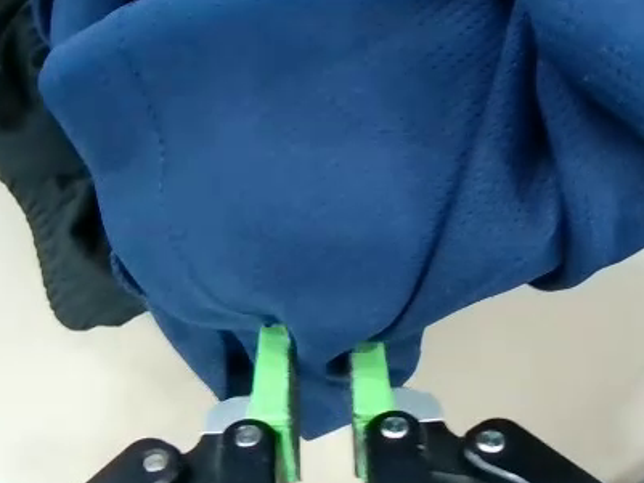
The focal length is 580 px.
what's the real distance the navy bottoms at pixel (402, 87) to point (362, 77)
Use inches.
0.3

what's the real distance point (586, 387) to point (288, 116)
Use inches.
6.8

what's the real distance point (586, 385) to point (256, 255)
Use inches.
6.4

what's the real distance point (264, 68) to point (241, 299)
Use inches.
1.8

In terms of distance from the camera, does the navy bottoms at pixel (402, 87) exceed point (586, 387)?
no

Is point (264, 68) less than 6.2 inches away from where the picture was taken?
yes

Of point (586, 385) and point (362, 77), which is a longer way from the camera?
point (586, 385)

